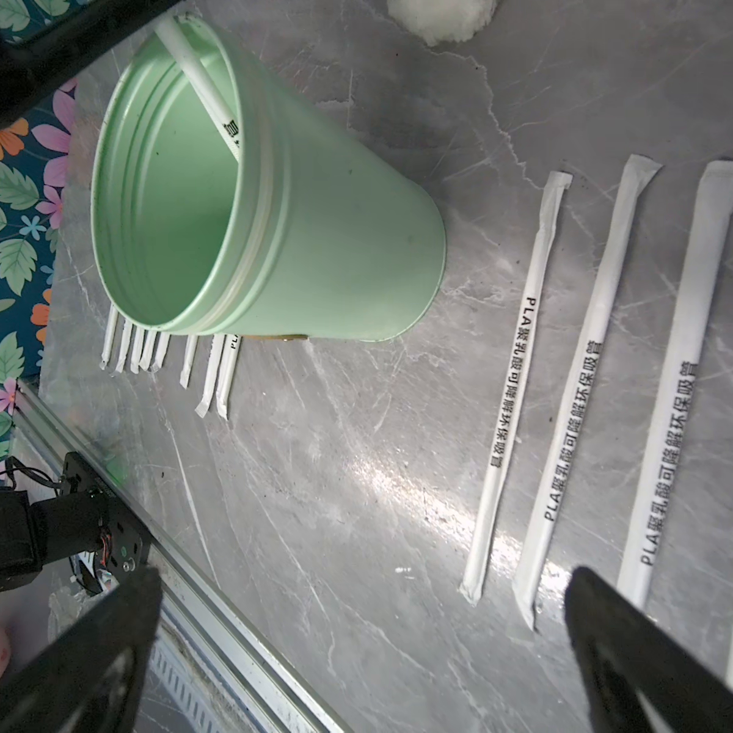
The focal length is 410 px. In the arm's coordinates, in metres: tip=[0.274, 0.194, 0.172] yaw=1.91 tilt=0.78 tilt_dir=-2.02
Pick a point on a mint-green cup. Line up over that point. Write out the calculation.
Mint-green cup: pixel (297, 240)
Going straight down, the gripper lands at: (519, 471)
Error right in the image: about -0.045 m
Error up in the image: about 0.093 m
Image right, in the arm's axes = (cos(yaw), sin(yaw)) = (cos(1.91), sin(1.91)) = (-0.333, 0.943)
Image up, in the arm's axes = (-sin(yaw), cos(yaw)) = (-0.943, -0.333)
Move = error right * image right + error up * image up = -0.045 * (-0.333, 0.943) + 0.093 * (-0.943, -0.333) = (-0.073, -0.073) m
Target = tip + move = (0.274, 0.194) + (-0.073, -0.073) = (0.201, 0.121) m
Distance to move = sqrt((-0.073)^2 + (-0.073)^2) = 0.103 m
Already lined up (within 0.02 m)? 0.103 >= 0.02, so no
